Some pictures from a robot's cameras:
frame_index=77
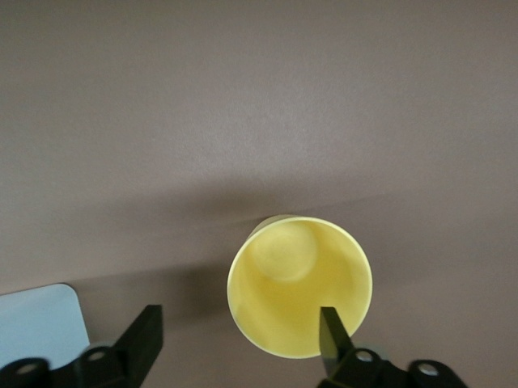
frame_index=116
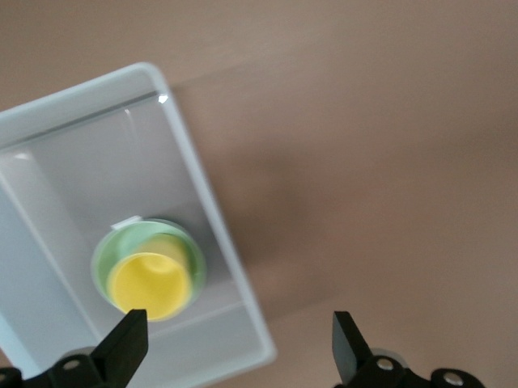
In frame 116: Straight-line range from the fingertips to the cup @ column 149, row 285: 8.6 in.
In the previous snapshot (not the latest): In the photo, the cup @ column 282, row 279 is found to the right of the gripper.
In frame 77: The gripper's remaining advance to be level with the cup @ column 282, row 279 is 3.4 in.
